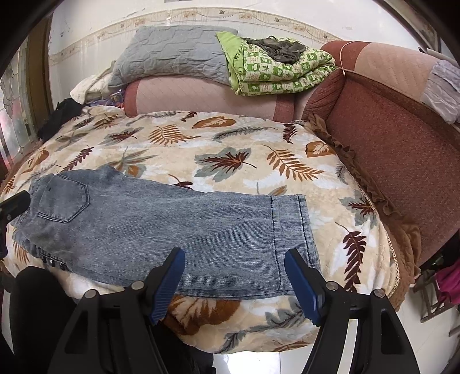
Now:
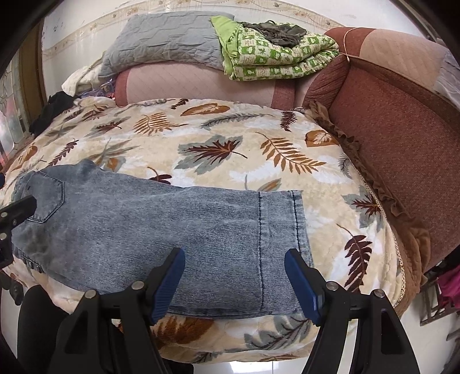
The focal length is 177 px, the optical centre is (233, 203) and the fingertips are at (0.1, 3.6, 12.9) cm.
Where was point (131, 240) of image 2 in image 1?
[165, 236]
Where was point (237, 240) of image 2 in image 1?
[255, 234]
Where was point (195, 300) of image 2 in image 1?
[226, 282]
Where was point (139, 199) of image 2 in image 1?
[167, 201]
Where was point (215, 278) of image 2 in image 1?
[240, 264]
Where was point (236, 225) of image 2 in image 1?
[254, 222]
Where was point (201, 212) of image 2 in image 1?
[225, 212]
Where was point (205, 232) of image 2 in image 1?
[230, 228]
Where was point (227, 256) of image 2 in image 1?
[248, 247]
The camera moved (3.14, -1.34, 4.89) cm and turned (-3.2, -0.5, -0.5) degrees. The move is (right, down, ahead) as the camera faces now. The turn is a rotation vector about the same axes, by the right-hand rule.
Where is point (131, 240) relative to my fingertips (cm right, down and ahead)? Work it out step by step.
Same point in image 1: (165, 236)
Lens distortion: too large to triangulate
Estimated depth ≈ 19.2 cm
Right of the camera ≈ -12.7 cm
Down from the camera ≈ 4.7 cm
From the fingertips = (right, down, depth) − fingertips = (-12.7, 4.7, 19.2) − (0.1, 3.6, 12.9) = (-12.8, 1.1, 6.3) cm
Would the fingertips close on that exact spot? no
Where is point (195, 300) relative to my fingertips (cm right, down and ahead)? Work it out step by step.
Same point in image 1: (226, 282)
Lens distortion: too large to triangulate
Estimated depth ≈ 16.6 cm
Right of the camera ≈ -4.1 cm
Down from the camera ≈ 10.4 cm
From the fingertips = (right, down, depth) − fingertips = (-4.1, 10.4, 16.6) − (0.1, 3.6, 12.9) = (-4.2, 6.8, 3.7) cm
Would the fingertips close on that exact spot? no
